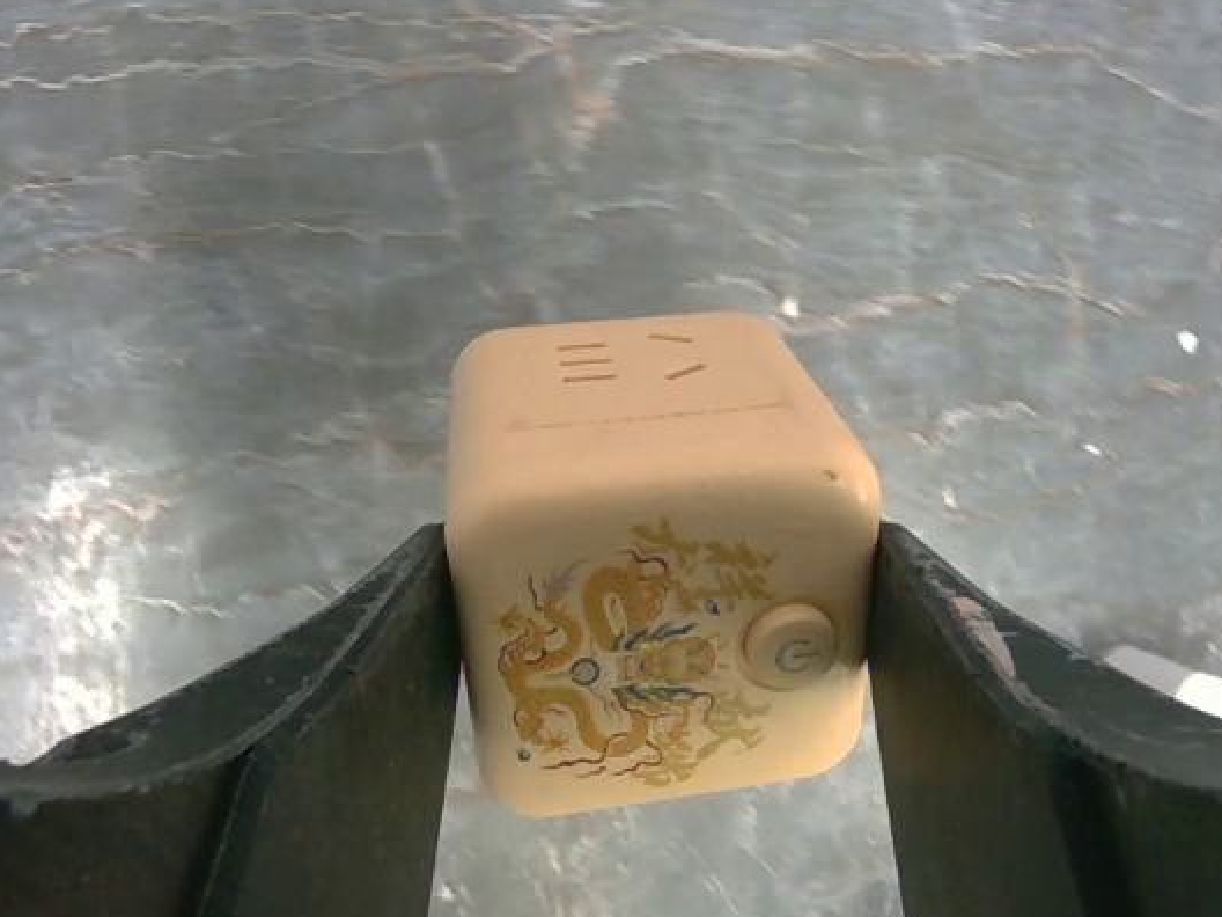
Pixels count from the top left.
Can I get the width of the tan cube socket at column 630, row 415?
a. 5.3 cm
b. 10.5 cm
a
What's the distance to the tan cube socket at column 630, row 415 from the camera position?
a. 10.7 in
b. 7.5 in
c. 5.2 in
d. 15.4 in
c
